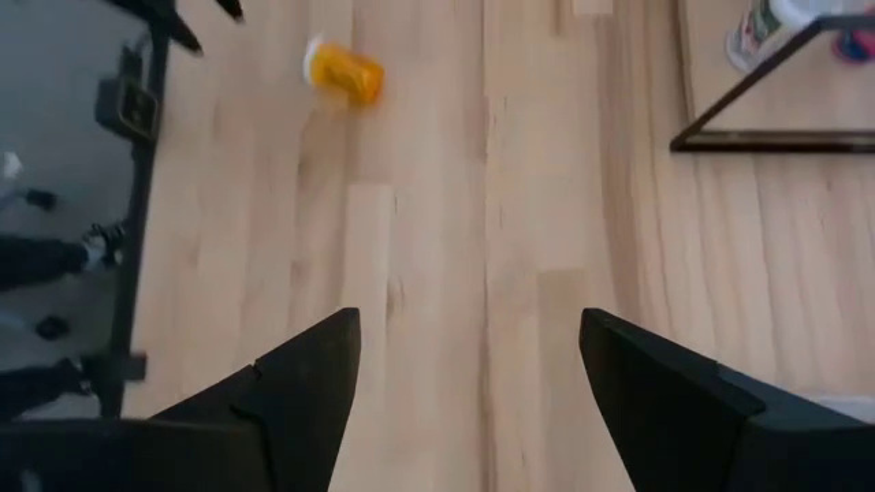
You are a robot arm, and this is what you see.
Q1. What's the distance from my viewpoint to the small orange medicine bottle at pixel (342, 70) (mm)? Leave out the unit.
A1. 421

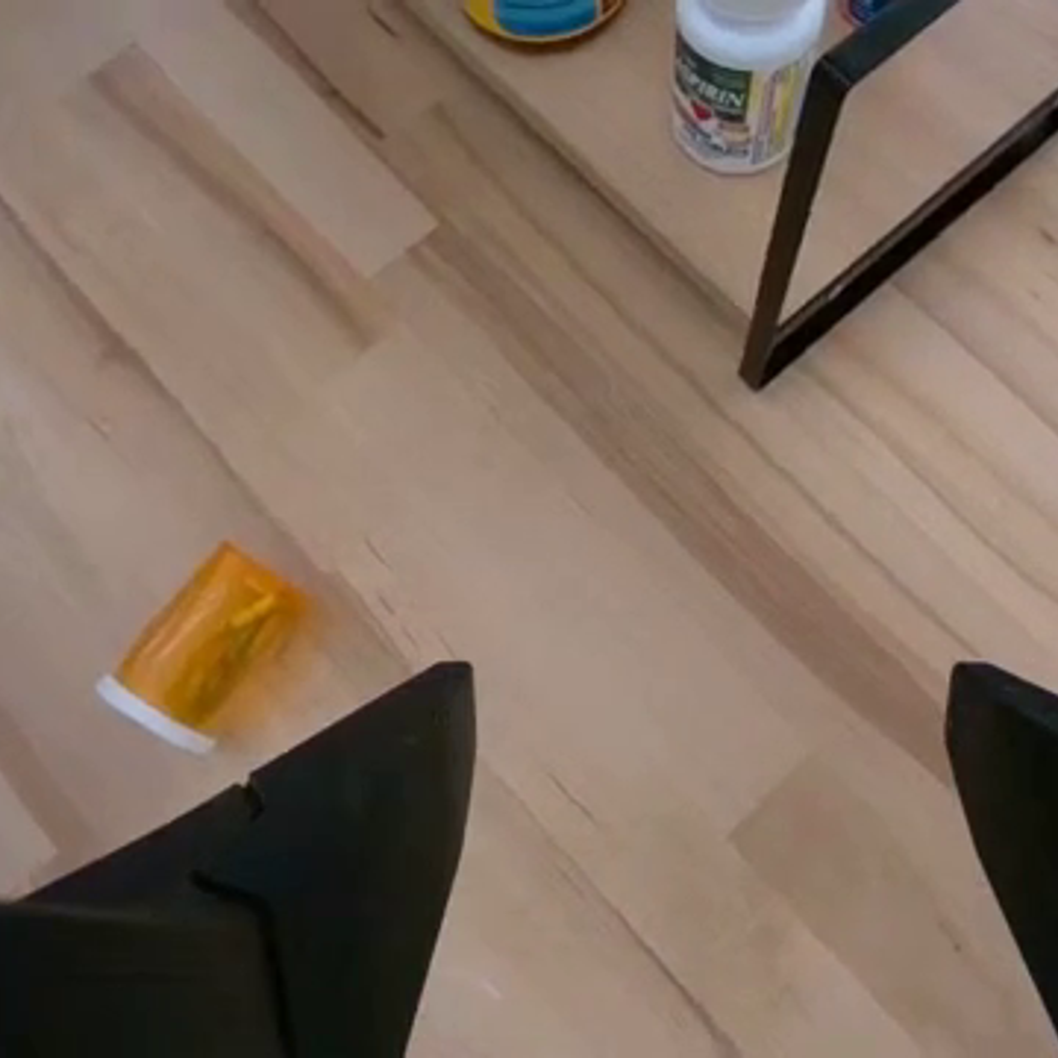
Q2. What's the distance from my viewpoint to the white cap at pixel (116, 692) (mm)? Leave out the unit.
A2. 324

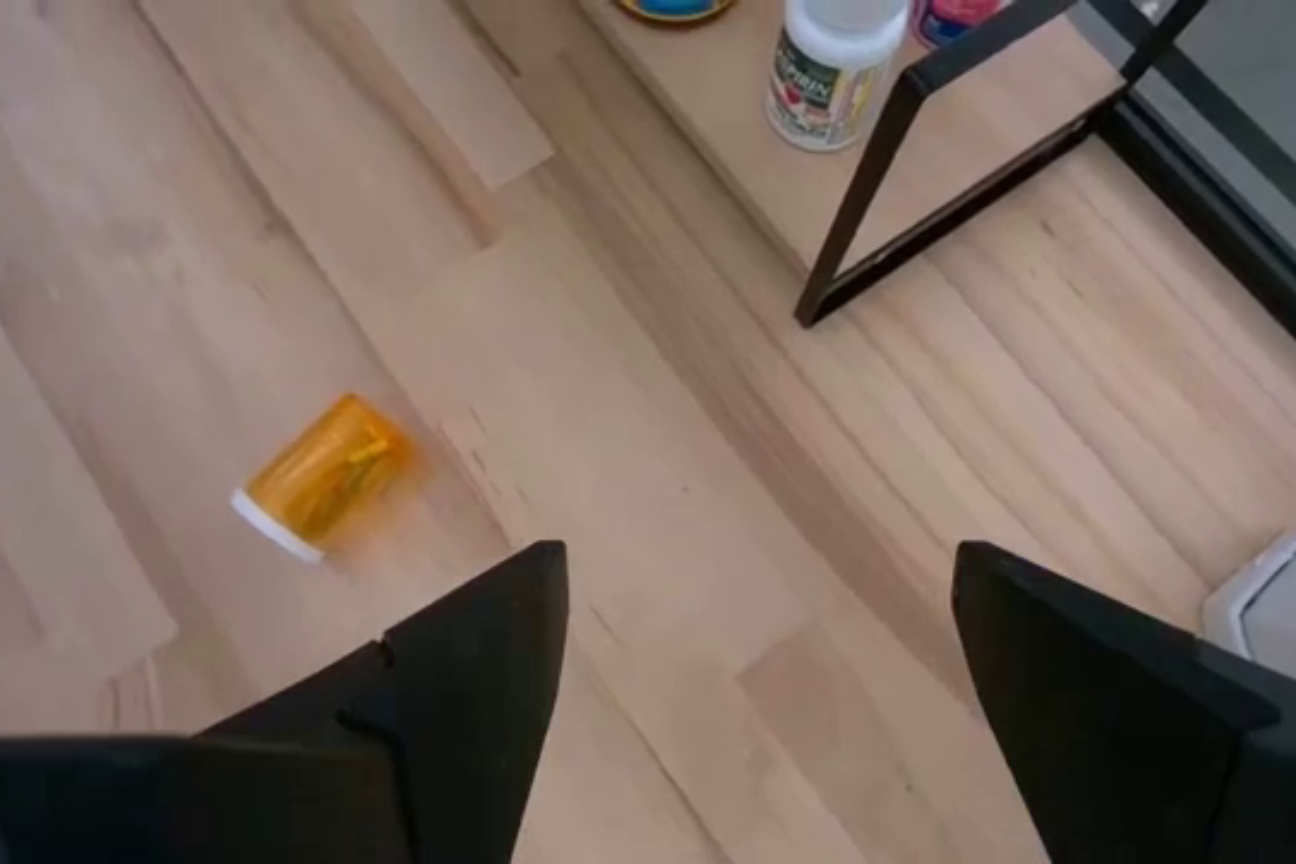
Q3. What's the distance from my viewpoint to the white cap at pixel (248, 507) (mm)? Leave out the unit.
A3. 316

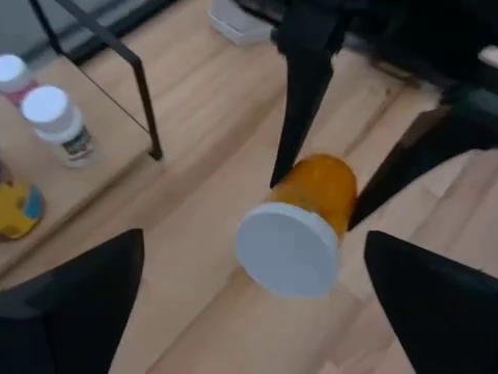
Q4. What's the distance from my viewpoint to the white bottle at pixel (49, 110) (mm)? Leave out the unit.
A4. 322

